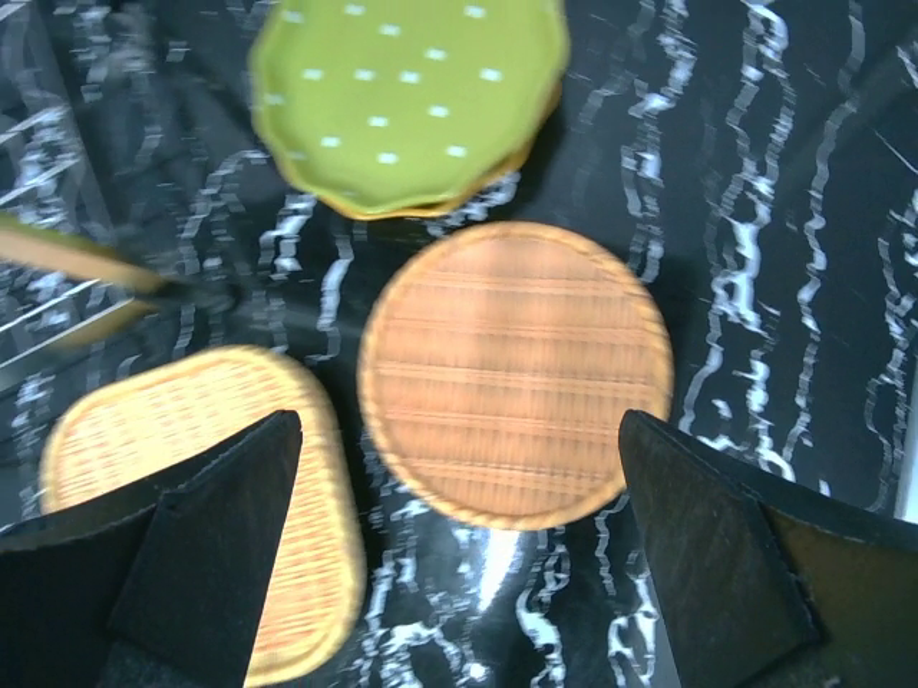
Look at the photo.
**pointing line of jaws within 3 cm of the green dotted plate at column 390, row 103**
No

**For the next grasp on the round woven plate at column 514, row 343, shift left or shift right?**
Right

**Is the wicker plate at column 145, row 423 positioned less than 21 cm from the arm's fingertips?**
No

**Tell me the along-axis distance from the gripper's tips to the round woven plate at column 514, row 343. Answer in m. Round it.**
0.14 m

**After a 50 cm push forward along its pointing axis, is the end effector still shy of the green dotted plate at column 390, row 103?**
No

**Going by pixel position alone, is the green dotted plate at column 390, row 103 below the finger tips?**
No

